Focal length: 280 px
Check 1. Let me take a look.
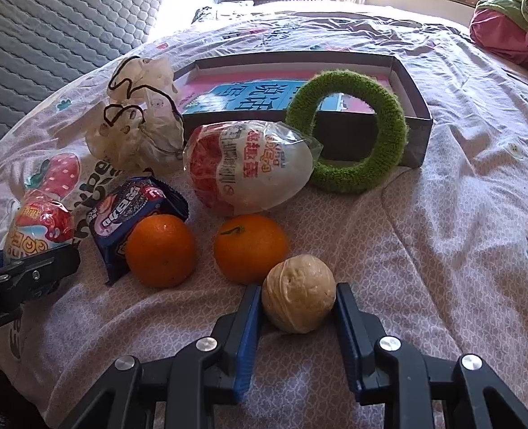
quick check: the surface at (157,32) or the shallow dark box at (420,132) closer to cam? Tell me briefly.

It's the shallow dark box at (420,132).

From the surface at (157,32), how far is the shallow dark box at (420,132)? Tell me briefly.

approx 47.2 inches

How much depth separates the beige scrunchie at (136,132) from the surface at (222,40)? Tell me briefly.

The surface at (222,40) sits 15.1 inches further back.

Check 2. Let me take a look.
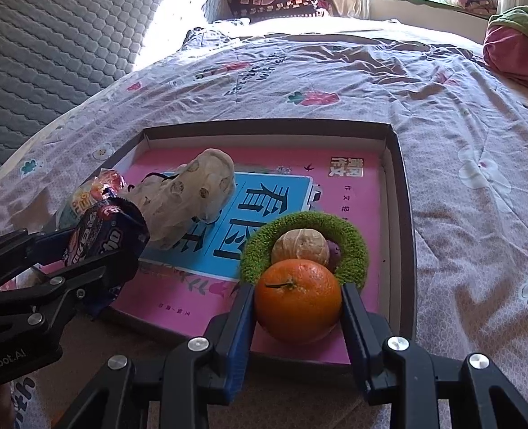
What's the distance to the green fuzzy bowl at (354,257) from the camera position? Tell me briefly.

Somewhere near 5.5 inches.

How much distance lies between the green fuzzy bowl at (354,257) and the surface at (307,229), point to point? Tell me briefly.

Straight line: 1.2 inches.

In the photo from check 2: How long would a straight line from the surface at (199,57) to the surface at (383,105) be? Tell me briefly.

That's roughly 21.9 inches.

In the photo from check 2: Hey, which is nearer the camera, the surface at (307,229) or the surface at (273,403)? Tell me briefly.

I'd say the surface at (273,403).

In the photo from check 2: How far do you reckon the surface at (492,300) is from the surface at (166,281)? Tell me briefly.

Roughly 8.6 inches in a straight line.

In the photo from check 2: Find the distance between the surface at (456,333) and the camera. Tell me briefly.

Close to 4.4 inches.

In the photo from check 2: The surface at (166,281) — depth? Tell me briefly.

Around 7.0 inches.

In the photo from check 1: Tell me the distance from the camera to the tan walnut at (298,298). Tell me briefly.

About 4.0 inches from the camera.

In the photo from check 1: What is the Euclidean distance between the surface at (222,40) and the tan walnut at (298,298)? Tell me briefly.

Around 26.1 inches, point to point.

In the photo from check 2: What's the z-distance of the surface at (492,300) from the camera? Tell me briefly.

4.9 inches or so.

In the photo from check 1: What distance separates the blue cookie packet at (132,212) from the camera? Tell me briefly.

It's roughly 6.0 inches from the lens.

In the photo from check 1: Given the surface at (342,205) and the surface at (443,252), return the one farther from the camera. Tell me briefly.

The surface at (342,205) is the more distant one.

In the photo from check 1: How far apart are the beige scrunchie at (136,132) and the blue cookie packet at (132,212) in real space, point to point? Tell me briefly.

They're about 2.8 inches apart.

